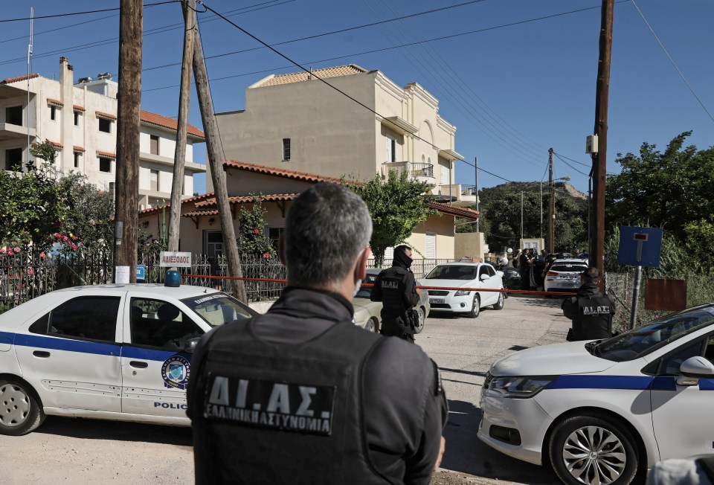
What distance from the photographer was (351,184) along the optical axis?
19.6 metres

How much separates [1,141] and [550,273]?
39010 millimetres

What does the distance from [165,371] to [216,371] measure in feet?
13.5

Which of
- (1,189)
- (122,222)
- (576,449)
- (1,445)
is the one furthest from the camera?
(1,189)

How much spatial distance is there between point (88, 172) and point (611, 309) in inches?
1721

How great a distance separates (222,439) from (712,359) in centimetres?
466

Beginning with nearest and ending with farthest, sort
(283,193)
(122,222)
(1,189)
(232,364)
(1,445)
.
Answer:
(232,364) < (1,445) < (122,222) < (1,189) < (283,193)

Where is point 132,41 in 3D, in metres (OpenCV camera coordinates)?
(-3.26, -2.91, 8.22)

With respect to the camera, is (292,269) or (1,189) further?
(1,189)

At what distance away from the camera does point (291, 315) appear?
1.56 meters

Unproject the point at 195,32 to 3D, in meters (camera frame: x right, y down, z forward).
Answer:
(-3.17, -4.12, 11.12)

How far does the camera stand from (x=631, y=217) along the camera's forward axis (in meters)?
19.2

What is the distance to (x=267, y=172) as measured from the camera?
21531 millimetres

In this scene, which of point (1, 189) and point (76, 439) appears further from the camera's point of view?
point (1, 189)

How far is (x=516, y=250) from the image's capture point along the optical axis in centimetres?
6025

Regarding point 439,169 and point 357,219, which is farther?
point 439,169

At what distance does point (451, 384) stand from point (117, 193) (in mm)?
5565

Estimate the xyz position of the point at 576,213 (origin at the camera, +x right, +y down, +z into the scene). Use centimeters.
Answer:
(2250, -293, 5809)

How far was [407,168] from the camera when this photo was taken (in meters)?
30.3

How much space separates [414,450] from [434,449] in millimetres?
82

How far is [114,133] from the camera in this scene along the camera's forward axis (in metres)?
46.0

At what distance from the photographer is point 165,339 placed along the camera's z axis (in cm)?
552

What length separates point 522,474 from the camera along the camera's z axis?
5.02 m
